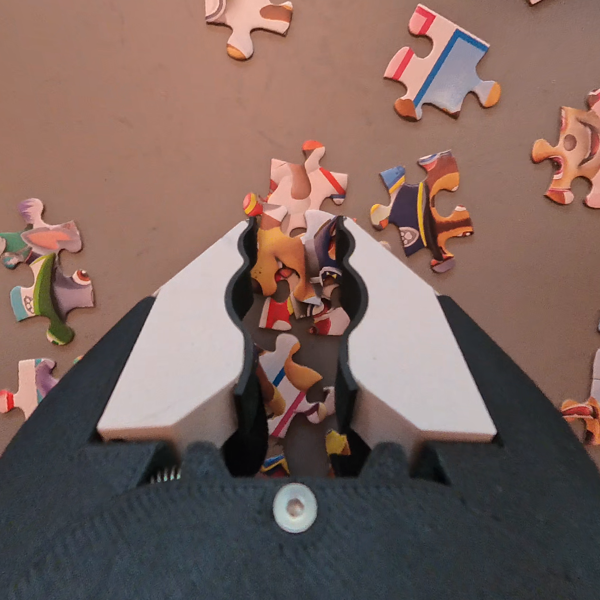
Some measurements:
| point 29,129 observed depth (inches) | 5.5 |
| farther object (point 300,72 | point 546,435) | point 300,72 |
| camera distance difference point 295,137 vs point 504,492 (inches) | 3.4 |
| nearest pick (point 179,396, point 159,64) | point 179,396 |
